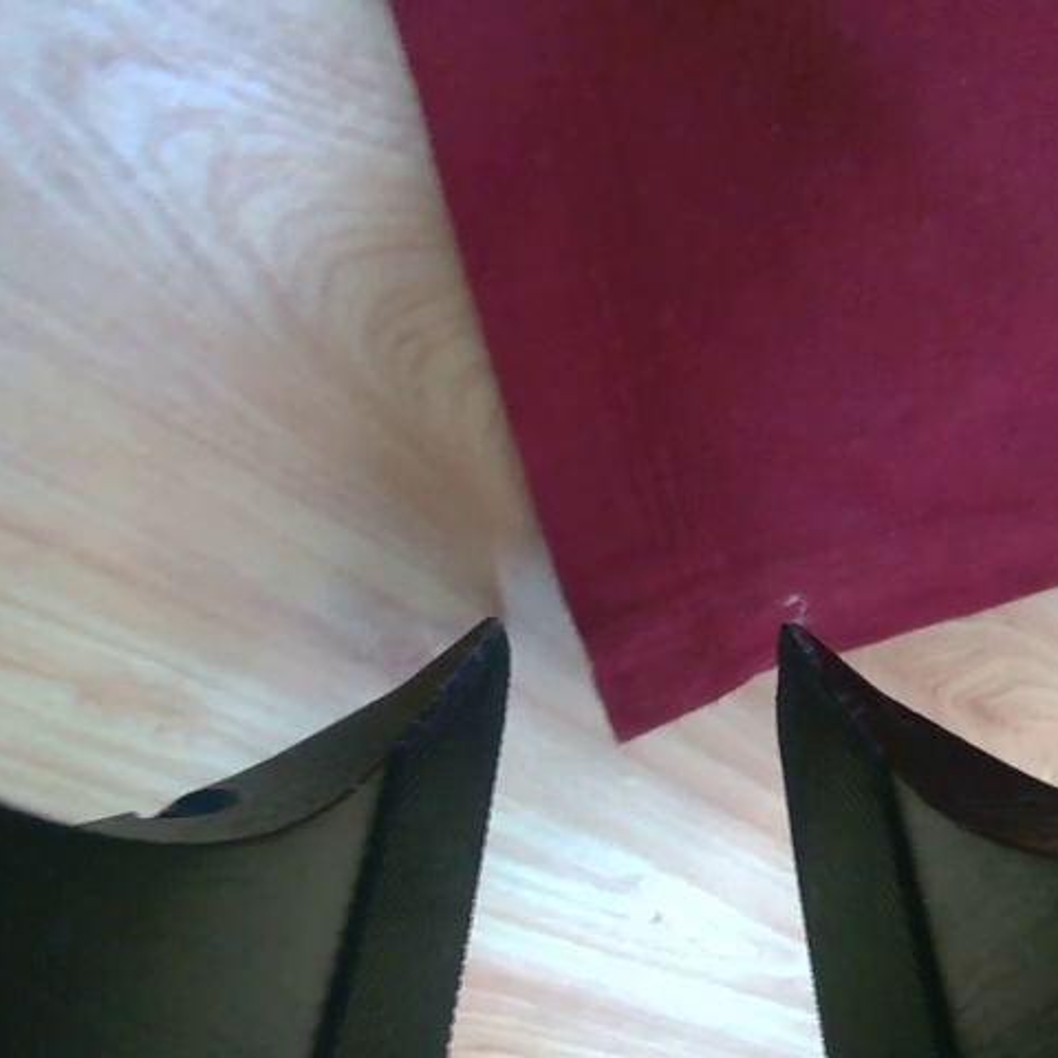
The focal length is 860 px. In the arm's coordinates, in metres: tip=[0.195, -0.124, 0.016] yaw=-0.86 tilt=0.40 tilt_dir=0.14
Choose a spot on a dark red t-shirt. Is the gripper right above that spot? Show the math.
Dark red t-shirt: pixel (895, 309)
Going straight down, the gripper lands at: (627, 622)
Gap right in the image ≈ 0.043 m
Gap up in the image ≈ 0.056 m
Image right, in the arm's axes = (cos(yaw), sin(yaw)) = (cos(-0.86), sin(-0.86)) = (0.652, -0.758)
Image up, in the arm's axes = (-sin(yaw), cos(yaw)) = (0.758, 0.652)
Move = gap right * image right + gap up * image up = 0.043 * (0.652, -0.758) + 0.056 * (0.758, 0.652) = (0.070, 0.004) m
Target = tip + move = (0.195, -0.124) + (0.070, 0.004) = (0.265, -0.120) m
Length of the move = sqrt(0.070^2 + 0.004^2) = 0.070 m
Lined up (within 0.02 m)? 0.070 >= 0.02, so no
